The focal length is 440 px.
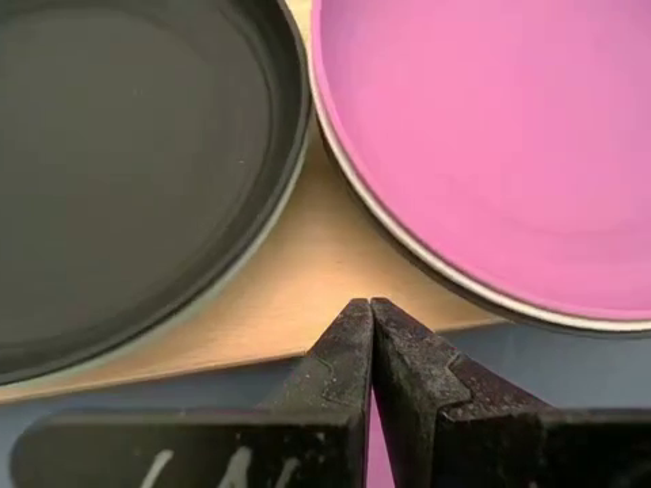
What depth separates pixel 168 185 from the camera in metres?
0.155

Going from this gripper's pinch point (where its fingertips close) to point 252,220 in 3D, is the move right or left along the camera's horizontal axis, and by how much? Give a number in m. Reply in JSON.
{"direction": "left", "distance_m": 0.034}

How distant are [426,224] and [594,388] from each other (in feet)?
0.419

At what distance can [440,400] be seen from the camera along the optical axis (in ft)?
0.195

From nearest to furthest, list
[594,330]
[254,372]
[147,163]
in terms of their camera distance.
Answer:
[594,330] → [147,163] → [254,372]

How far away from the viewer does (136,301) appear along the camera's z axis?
136mm

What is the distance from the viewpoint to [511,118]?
0.168 meters

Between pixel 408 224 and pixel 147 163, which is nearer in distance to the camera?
pixel 408 224

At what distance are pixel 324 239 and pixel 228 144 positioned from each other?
0.050 m

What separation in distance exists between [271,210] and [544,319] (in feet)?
0.289

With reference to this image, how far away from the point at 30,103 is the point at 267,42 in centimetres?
9.3

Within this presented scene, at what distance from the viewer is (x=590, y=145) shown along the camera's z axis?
0.546 ft

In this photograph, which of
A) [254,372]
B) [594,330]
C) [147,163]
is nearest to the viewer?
[594,330]

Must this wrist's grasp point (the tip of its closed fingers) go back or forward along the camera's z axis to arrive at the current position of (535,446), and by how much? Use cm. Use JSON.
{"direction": "back", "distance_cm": 7.3}

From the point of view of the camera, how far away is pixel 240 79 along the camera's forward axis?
0.166m

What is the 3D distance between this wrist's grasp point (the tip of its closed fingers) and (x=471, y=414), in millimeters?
55

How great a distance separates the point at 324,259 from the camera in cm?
16.6

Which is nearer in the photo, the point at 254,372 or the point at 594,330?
the point at 594,330

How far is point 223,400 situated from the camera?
0.619 feet

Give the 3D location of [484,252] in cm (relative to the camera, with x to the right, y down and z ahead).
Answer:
(5.2, 0.3, 14.4)

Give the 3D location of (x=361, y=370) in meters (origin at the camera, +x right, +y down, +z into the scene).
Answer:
(0.006, 0.020, 0.070)

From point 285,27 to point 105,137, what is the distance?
78 mm

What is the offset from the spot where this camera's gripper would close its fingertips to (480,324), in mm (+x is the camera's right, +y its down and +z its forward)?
(47, 10, 55)

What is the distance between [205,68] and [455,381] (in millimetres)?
153

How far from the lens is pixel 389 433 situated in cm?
8.4

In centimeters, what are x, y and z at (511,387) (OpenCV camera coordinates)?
(2.7, 2.1, 6.3)

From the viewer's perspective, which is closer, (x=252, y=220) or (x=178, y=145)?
(x=252, y=220)
